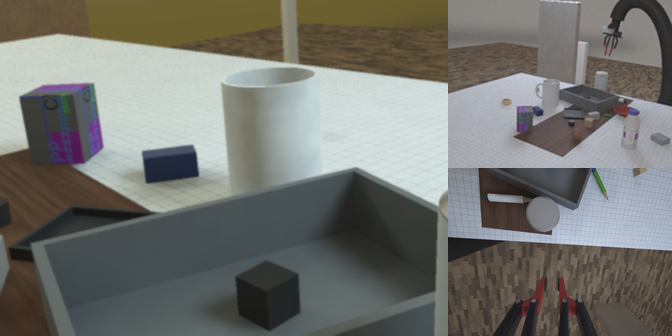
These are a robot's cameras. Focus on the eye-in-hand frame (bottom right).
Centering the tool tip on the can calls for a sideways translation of 0.8in left.
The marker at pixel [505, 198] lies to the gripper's left.
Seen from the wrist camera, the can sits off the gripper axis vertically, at 3.9in up.
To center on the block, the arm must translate right.
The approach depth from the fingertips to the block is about 8.8in.
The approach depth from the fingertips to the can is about 2.9in.
